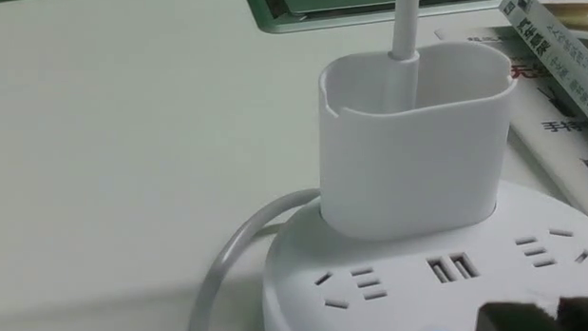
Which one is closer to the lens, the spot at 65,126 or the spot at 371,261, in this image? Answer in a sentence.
Measured from the camera, the closer of the spot at 65,126 and the spot at 371,261 is the spot at 371,261.
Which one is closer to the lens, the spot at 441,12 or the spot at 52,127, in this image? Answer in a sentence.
Measured from the camera, the closer of the spot at 441,12 and the spot at 52,127 is the spot at 52,127.
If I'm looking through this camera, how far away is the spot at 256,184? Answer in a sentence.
In this image, the depth of the spot at 256,184 is roughly 0.413 m.
